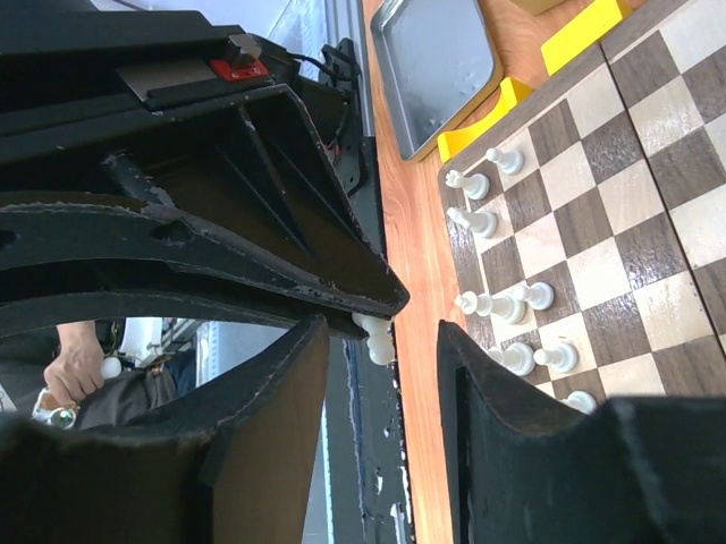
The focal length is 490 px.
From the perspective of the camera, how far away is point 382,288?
0.159 meters

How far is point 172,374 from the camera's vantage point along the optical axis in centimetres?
111.2

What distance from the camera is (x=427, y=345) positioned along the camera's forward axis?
1.286 feet

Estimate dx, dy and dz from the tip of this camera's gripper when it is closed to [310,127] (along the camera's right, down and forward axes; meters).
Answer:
(-0.022, -0.063, 0.005)

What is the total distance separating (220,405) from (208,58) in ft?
0.325

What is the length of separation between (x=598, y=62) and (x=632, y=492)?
290 millimetres

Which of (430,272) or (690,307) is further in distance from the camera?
(430,272)

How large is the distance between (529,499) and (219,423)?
0.042m

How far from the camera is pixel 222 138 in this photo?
0.137 m

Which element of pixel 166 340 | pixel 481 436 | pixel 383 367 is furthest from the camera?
pixel 166 340

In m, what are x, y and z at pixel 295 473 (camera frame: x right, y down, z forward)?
(-0.014, 0.043, 0.106)

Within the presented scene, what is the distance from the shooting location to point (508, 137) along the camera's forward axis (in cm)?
31.2

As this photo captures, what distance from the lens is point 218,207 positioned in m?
0.129

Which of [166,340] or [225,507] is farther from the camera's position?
[166,340]

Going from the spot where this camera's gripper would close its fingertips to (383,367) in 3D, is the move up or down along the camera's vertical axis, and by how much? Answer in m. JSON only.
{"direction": "down", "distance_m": 0.069}

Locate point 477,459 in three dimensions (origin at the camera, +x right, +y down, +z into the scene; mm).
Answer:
(16, 26, 67)

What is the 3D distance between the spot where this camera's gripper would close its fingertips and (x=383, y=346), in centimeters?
2.5

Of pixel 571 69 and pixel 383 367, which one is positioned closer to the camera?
pixel 571 69

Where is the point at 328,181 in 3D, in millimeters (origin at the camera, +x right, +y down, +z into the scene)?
(-11, -29, 159)

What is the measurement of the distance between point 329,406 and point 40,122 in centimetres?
43.8

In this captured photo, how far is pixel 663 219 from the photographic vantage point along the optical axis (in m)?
0.221

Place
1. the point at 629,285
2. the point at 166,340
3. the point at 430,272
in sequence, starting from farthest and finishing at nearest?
the point at 166,340 → the point at 430,272 → the point at 629,285

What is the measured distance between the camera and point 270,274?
0.439ft

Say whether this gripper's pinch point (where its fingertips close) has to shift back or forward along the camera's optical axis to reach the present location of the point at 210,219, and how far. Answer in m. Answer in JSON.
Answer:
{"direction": "back", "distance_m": 0.023}

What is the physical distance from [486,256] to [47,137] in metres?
0.264

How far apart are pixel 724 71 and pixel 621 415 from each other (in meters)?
0.248

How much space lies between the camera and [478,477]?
0.222ft
